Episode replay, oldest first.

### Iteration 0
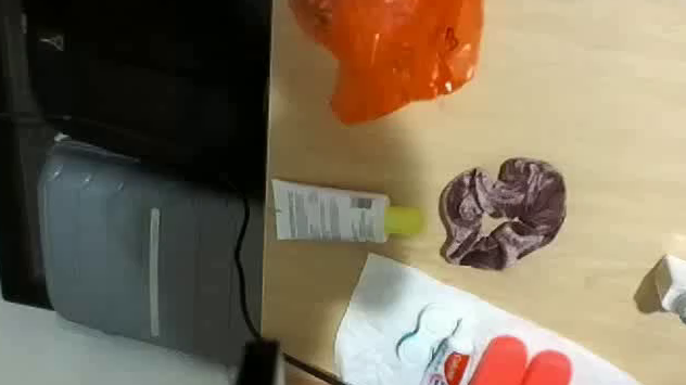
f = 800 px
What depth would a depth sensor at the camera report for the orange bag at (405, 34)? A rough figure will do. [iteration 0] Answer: 56 cm

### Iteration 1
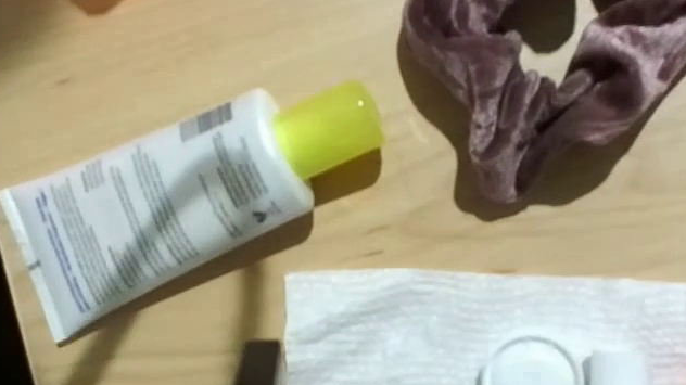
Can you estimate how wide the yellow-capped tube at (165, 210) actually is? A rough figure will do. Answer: 4 cm
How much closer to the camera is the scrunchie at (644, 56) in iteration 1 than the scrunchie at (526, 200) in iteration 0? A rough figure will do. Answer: 38 cm
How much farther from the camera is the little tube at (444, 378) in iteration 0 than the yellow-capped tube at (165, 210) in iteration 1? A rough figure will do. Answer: 46 cm
